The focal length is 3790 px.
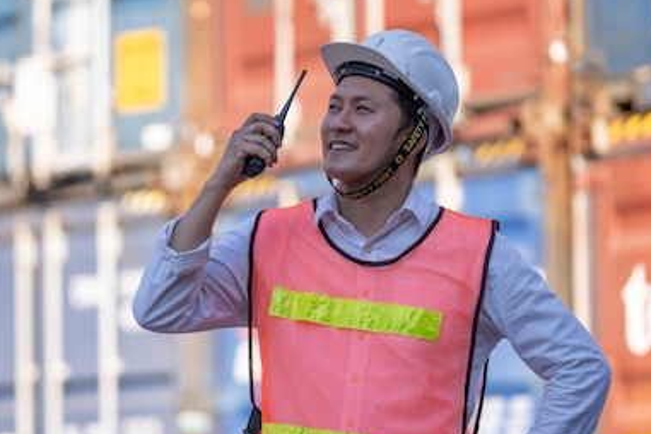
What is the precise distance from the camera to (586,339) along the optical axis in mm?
6672

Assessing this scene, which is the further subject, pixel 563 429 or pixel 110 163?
pixel 110 163

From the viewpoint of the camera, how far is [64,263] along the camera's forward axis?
18.5 meters

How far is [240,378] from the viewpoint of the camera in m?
17.1

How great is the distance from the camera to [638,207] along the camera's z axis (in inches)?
576

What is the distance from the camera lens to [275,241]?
23.0 ft

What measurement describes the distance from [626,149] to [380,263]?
26.0 ft

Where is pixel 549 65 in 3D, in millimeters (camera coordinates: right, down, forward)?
(894, -604, 15164)

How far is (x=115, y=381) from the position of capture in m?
17.9

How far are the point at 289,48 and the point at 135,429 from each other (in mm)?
2010

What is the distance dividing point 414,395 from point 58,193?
39.6 ft

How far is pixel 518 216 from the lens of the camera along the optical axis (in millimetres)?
15246

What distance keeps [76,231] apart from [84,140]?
45 centimetres

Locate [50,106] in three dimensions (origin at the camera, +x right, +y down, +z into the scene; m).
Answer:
(-1.37, -0.55, 18.83)

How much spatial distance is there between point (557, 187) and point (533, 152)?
25 cm

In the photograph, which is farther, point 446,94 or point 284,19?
point 284,19

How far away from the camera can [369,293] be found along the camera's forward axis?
6.77 metres

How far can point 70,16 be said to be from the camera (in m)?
18.8

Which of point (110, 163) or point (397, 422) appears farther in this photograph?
point (110, 163)

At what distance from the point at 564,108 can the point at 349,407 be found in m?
8.44

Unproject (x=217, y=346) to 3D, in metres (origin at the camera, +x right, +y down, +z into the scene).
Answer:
(-0.49, 0.59, 17.28)
